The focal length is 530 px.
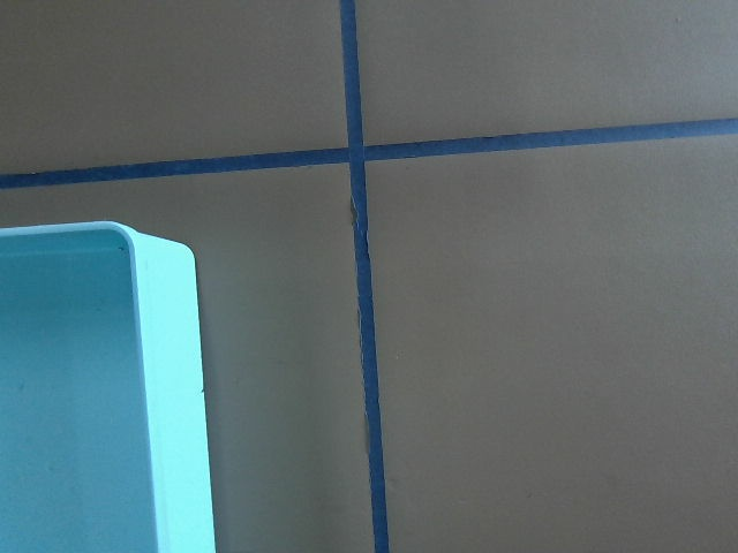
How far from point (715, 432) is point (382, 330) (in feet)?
0.794

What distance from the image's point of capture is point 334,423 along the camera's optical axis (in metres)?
0.378

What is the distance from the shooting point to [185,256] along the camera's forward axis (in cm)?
35.5

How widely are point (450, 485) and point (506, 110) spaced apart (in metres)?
0.265

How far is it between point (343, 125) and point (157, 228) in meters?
0.150

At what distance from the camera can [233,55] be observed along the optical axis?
0.370 m

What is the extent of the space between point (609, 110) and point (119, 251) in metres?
0.352

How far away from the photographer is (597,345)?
0.369m

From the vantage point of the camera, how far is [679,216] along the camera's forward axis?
1.194 feet

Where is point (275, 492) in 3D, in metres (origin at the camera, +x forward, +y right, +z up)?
(0.382, -0.068, -0.156)

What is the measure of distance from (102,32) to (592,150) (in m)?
0.350

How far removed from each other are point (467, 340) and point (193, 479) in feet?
0.669

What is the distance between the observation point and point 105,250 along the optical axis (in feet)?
1.227

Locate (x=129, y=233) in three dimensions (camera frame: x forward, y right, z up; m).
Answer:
(0.269, -0.121, 0.021)

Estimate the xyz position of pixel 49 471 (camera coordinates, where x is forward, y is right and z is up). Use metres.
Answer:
(0.382, -0.231, -0.142)

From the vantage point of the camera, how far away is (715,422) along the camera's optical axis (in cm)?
36.9

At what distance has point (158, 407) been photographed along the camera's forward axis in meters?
0.291

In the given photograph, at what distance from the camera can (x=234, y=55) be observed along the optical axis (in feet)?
1.215
